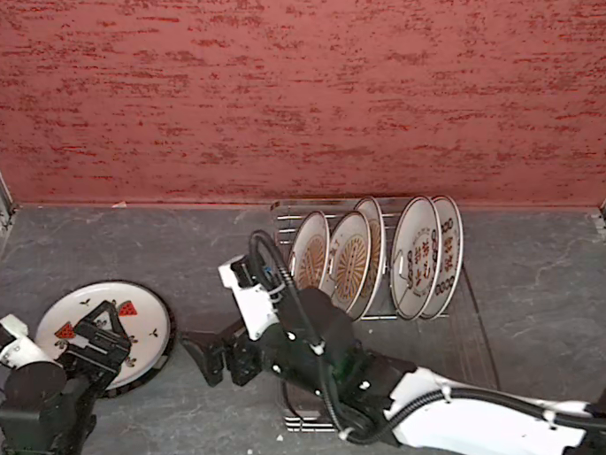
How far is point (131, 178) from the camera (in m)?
1.235
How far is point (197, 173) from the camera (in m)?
1.214
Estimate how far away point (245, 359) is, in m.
0.734
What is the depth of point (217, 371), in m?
0.732
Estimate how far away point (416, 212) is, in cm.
105.1
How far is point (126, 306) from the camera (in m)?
1.063
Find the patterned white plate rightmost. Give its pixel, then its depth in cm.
(451, 237), 101.2 cm
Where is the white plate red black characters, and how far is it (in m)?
(417, 259), 1.058 m
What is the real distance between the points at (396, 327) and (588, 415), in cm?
55.6
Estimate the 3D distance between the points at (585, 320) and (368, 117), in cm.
50.8
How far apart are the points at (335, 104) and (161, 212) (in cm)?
40.0
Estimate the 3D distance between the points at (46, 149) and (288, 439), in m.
0.693
